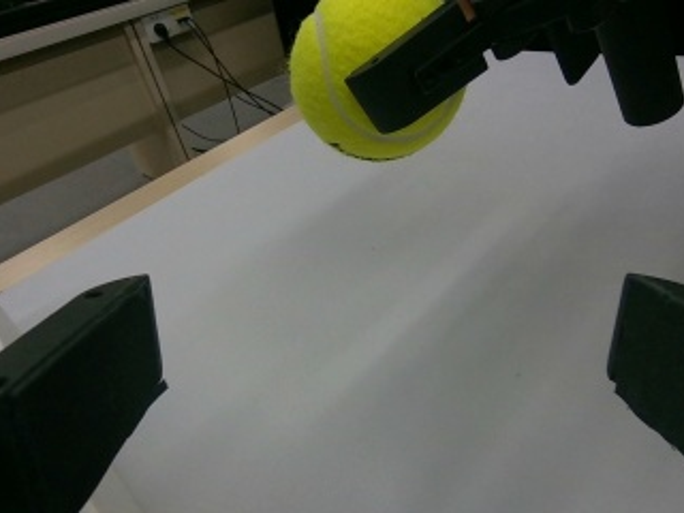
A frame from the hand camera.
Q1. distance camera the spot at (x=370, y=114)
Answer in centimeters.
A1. I'd estimate 15.3 centimeters.

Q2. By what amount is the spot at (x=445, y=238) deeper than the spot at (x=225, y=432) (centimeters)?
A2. The spot at (x=445, y=238) sits 9.5 centimeters further back.

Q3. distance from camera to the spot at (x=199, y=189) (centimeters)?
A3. Somewhere near 44.8 centimeters.

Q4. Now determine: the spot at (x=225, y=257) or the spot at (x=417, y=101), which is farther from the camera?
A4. The spot at (x=225, y=257) is more distant.

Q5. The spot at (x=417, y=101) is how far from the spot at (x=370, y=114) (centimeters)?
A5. approx 1.6 centimeters

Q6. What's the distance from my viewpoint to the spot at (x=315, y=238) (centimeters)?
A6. The spot at (x=315, y=238) sits about 35.0 centimeters away.

